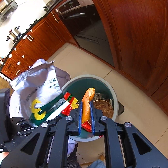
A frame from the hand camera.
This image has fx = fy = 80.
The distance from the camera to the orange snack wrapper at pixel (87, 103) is 117 millimeters.
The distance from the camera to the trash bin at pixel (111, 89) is 229 millimeters.
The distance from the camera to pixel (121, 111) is 521 millimeters.
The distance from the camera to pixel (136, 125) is 449 millimeters.
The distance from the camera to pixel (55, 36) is 1122 millimeters.
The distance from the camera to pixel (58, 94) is 150 millimeters.
